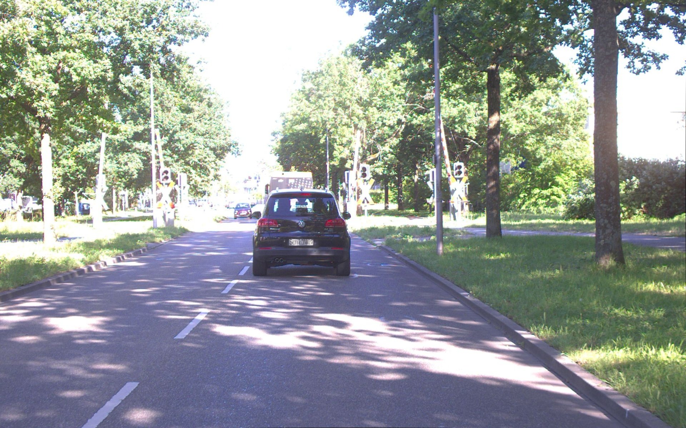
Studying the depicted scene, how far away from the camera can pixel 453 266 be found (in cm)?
2289

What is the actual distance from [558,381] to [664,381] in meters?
1.43

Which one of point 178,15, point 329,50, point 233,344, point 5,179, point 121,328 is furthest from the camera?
point 329,50

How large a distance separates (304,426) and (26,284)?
45.6 ft

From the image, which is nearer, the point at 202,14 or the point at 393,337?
the point at 393,337

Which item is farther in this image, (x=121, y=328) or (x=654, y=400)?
(x=121, y=328)

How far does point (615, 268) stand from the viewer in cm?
1929

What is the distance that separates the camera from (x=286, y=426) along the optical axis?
8017 millimetres

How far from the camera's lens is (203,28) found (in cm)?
3601

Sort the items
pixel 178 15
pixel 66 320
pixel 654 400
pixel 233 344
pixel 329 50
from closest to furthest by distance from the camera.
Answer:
pixel 654 400 < pixel 233 344 < pixel 66 320 < pixel 178 15 < pixel 329 50

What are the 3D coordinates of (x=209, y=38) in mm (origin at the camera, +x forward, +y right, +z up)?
(37301, -3998, 5193)

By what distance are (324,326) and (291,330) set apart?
55cm

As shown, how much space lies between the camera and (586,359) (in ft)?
34.8

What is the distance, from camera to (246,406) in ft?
29.0

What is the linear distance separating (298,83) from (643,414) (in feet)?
230

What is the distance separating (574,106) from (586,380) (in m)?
59.5

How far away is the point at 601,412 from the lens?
28.8ft

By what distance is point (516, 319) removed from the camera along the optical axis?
46.6 ft

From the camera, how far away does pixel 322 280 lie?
71.3 ft

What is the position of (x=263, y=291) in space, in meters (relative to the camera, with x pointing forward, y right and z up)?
(19.36, -1.22, -1.28)

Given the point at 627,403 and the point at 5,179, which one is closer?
the point at 627,403

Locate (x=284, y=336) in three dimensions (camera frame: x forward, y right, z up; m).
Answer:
(13.36, -0.61, -1.38)

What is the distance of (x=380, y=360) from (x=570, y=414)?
118 inches
